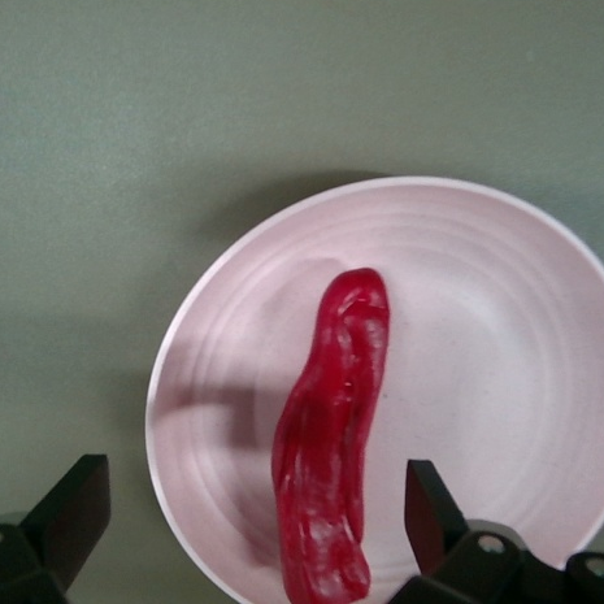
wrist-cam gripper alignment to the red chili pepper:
right by 2.3 cm, then up by 1.5 cm
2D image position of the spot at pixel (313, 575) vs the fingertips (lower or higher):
lower
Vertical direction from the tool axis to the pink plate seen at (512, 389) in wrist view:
up
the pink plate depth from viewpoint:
21.8 cm
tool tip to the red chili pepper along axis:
2.1 cm
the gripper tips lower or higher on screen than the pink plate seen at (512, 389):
lower
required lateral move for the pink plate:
right
